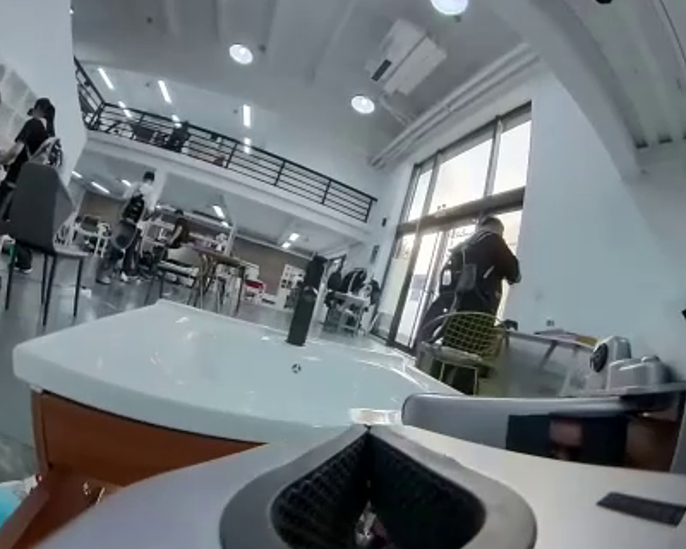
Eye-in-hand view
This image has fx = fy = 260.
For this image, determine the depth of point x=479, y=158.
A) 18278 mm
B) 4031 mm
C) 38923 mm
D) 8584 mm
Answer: B
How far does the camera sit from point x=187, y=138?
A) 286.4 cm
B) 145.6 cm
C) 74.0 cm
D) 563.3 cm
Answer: D
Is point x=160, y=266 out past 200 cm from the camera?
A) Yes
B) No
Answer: A
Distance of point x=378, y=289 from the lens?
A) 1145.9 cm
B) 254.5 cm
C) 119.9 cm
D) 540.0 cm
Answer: D
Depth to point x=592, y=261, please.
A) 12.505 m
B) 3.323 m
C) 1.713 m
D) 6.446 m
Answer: C
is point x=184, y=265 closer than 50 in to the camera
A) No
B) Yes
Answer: A
